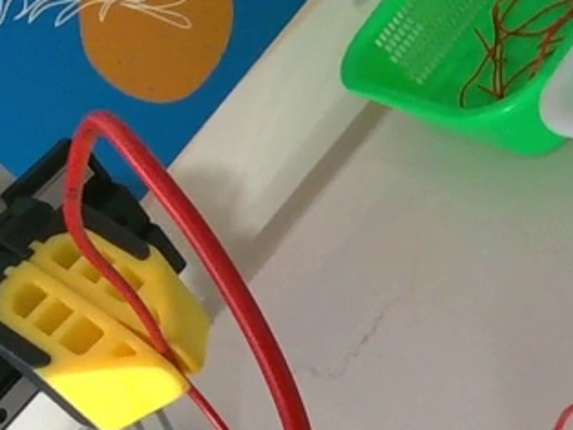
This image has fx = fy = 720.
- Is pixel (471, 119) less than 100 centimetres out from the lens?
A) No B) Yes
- B
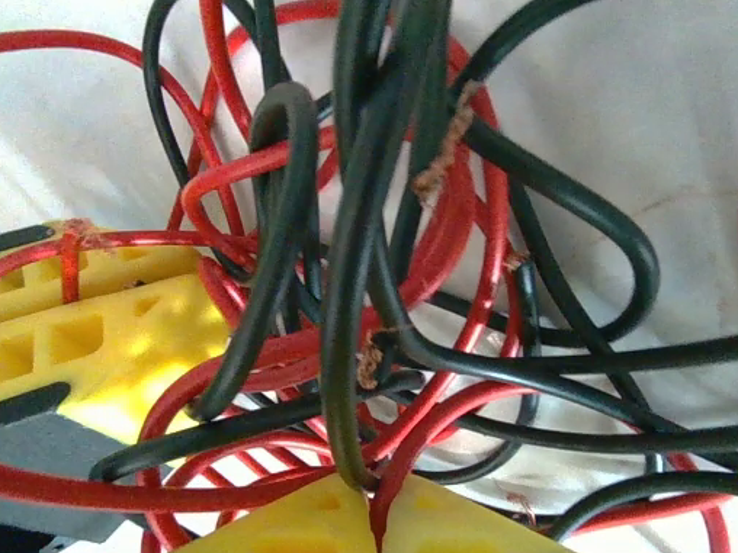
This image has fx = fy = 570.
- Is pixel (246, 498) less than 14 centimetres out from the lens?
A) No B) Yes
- B
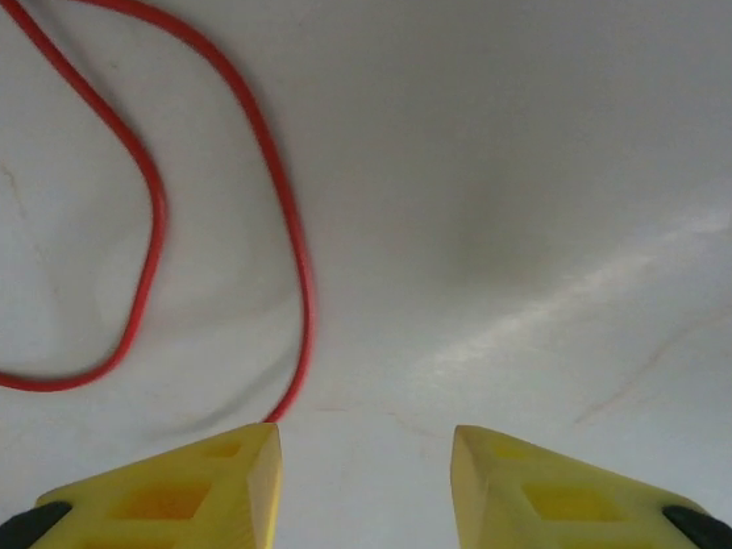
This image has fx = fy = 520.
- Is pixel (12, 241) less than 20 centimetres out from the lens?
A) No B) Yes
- B
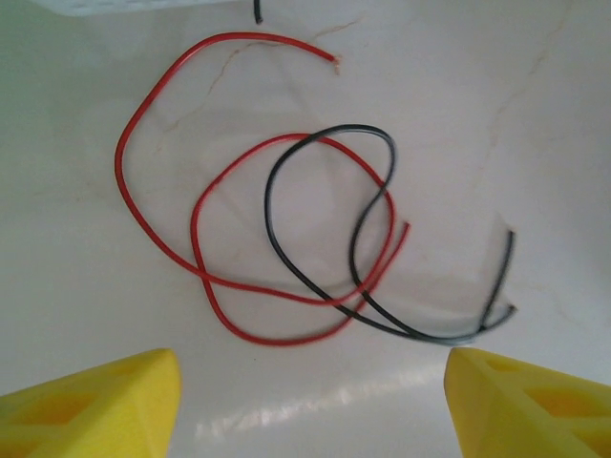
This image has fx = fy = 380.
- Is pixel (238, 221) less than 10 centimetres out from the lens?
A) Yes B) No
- B
